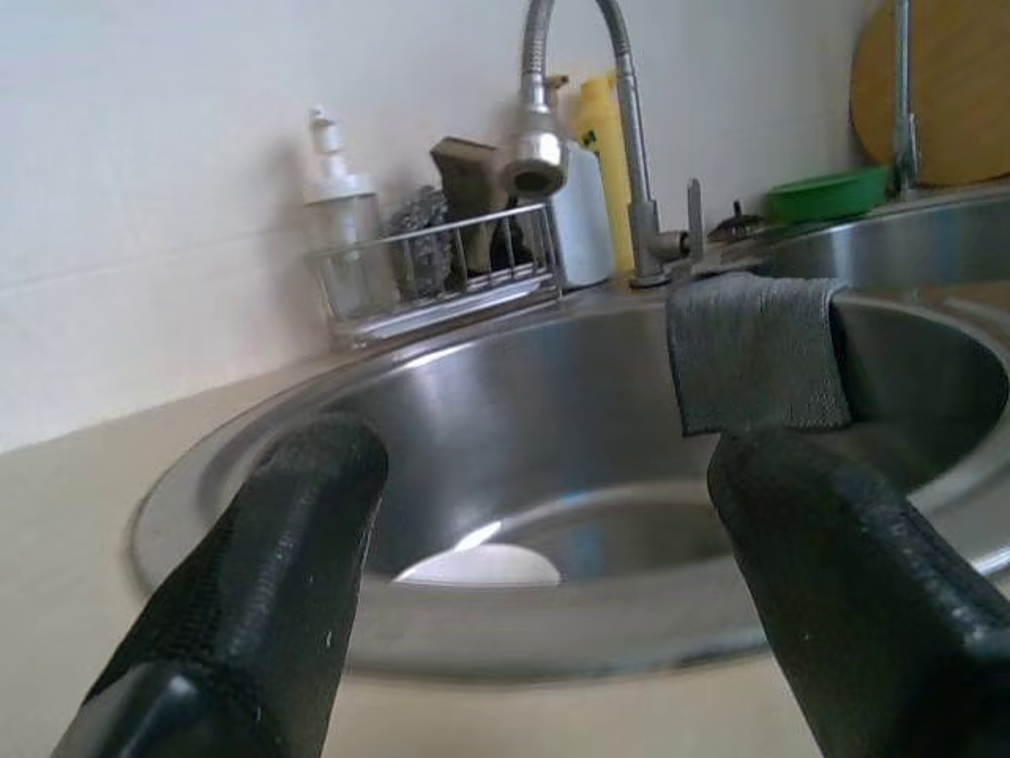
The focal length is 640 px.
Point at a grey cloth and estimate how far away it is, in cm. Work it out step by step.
Location: (751, 348)
Edge pixels: (671, 355), (832, 349)
Span in the image = √((832 - 671)² + (355 - 349)²) = 161 px
Actual span ≈ 12.1 cm
Depth = focal length · actual span / span in the image = 640 · 12.1 / 161 = 48.1 cm
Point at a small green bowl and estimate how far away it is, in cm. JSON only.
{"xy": [797, 198], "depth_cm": 73.6}
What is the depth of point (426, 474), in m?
0.457
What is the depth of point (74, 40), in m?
0.440
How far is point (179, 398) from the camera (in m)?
0.497
